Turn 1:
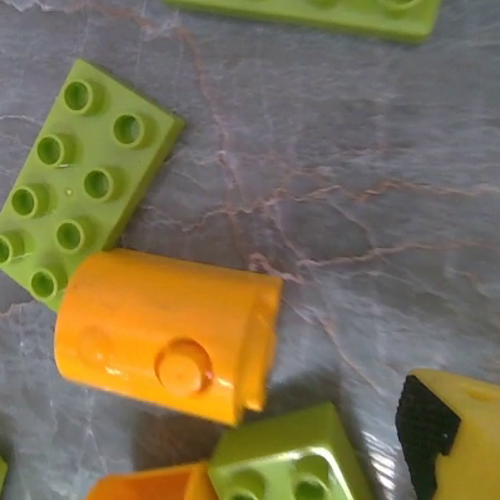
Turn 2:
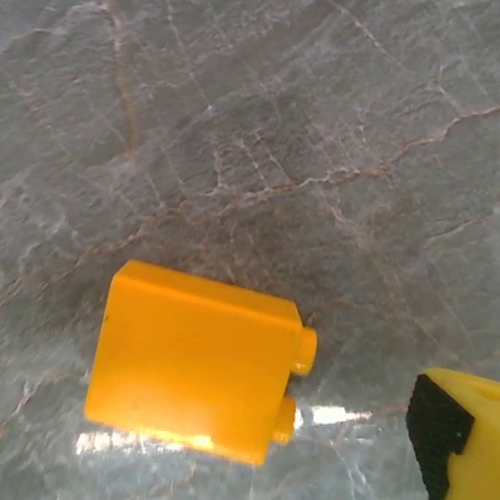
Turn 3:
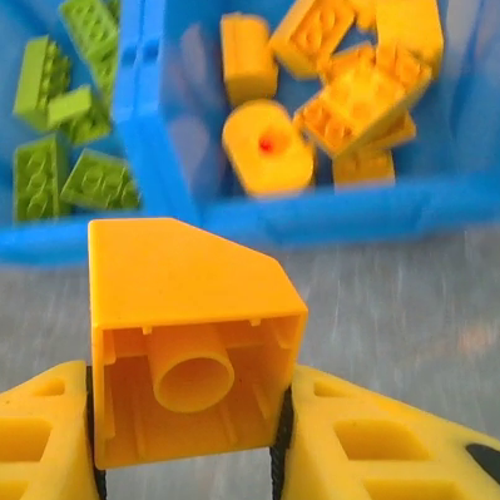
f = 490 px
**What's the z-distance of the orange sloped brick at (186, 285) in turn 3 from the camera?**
about 8.0 centimeters

